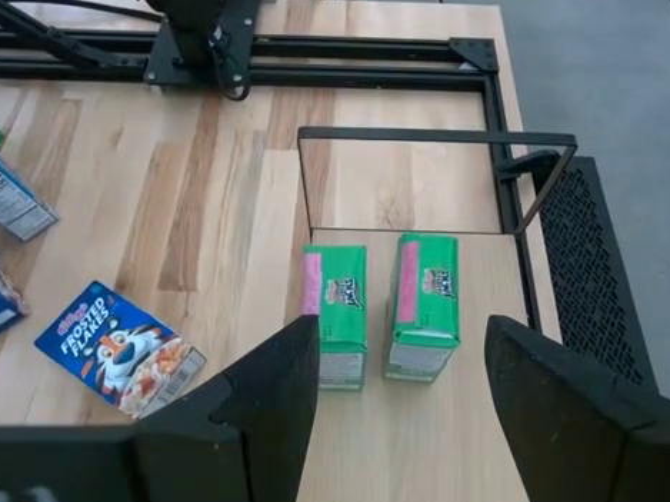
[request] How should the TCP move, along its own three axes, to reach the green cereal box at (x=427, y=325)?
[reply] right by 2.9 cm, down by 7.9 cm, forward by 14.8 cm
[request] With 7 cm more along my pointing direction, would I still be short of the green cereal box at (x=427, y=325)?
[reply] yes
